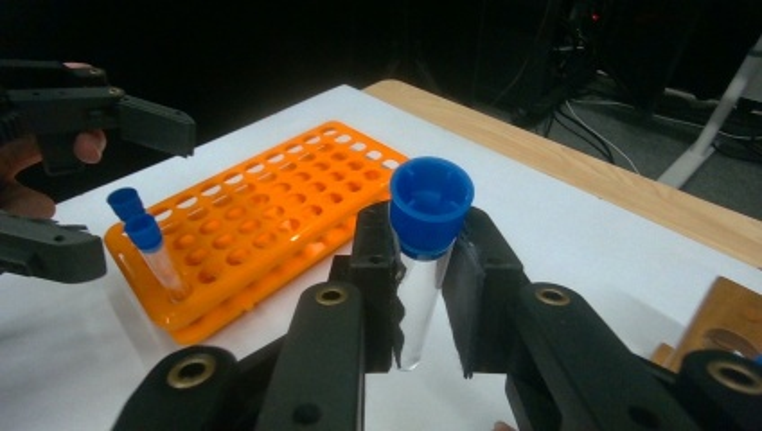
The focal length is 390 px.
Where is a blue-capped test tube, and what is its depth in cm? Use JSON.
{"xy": [432, 185], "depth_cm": 8.1}
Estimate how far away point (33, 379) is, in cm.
27.1
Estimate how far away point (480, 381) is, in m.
0.26
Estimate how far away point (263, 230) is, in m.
0.30
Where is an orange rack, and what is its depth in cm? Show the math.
Location: (261, 219)
Endpoints: (138, 295), (381, 145)
Size in pixels = √((381 - 138)² + (295 - 145)²) = 286 px
Actual size ≈ 23.7 cm
Depth = focal length × actual size / size in pixels = 390 × 23.7 / 286 = 32.3 cm
